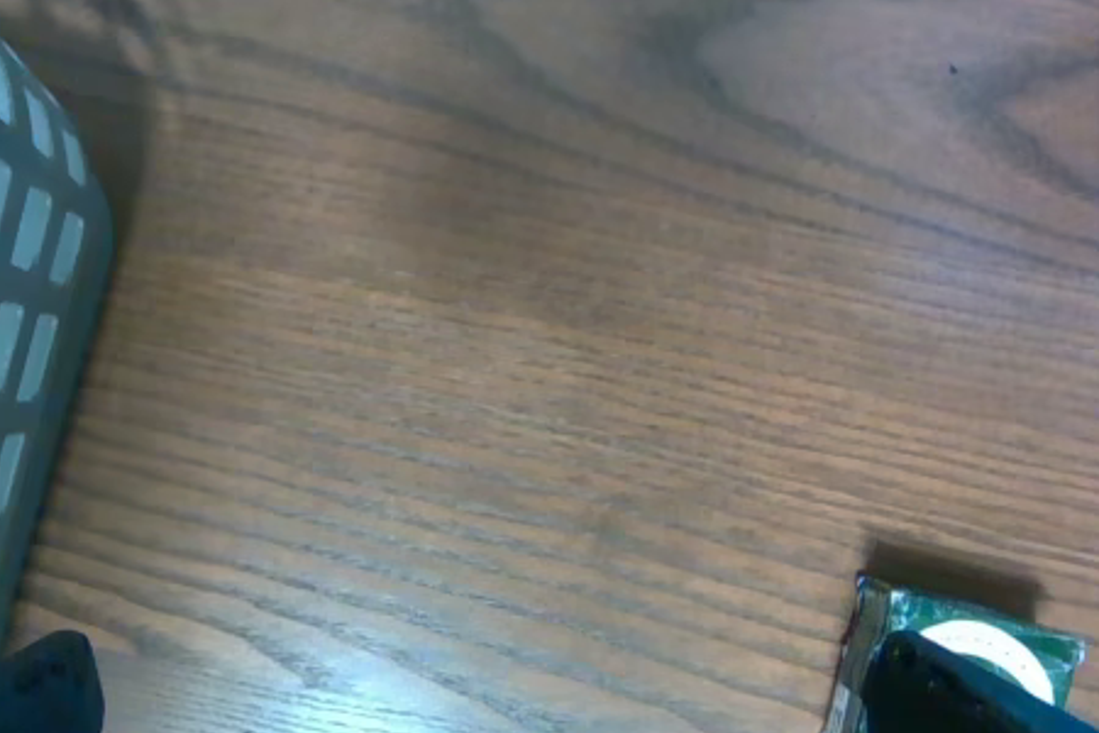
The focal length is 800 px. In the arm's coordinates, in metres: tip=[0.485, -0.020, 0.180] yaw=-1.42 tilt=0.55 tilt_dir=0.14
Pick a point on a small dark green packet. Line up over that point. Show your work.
Small dark green packet: at (1031, 653)
Going straight down, the gripper lands at: (467, 543)
Gap right in the image ~ 0.178 m
Gap up in the image ~ -0.030 m
Image right, in the arm's axes = (cos(yaw), sin(yaw)) = (cos(-1.42), sin(-1.42)) = (0.150, -0.989)
Image up, in the arm's axes = (-sin(yaw), cos(yaw)) = (0.989, 0.150)
Move = gap right * image right + gap up * image up = 0.178 * (0.150, -0.989) + (-0.030) * (0.989, 0.150) = (-0.003, -0.181) m
Goal = tip + move = (0.485, -0.020) + (-0.003, -0.181) = (0.482, -0.201) m
Distance to move = sqrt((-0.003)**2 + (-0.181)**2) = 0.181 m
Lined up before the move (within 0.02 m)? 0.181 >= 0.02, so no
